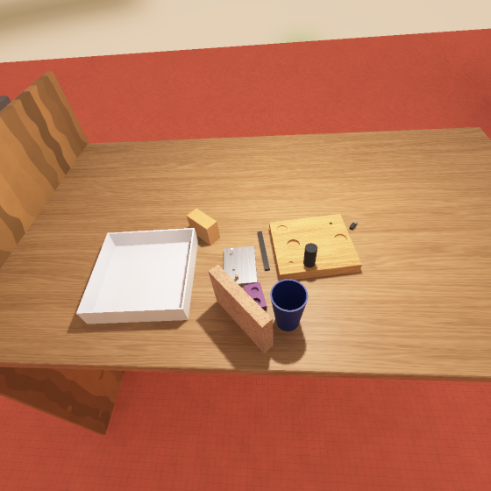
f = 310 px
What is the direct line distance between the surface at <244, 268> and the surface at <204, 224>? 153 mm.
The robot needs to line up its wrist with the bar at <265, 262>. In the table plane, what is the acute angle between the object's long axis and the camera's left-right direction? 83°.
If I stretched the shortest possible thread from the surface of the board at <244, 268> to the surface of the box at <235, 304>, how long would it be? 19 mm.
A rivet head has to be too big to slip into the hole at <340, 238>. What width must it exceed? 30 mm.
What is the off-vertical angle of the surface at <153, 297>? 90°.
